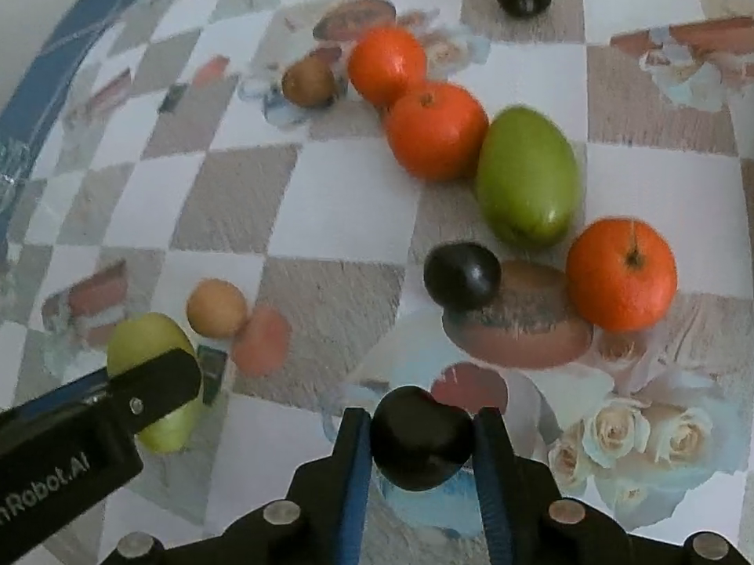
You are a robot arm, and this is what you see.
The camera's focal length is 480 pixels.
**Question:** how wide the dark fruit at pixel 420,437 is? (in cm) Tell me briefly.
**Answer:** Close to 2.5 centimeters.

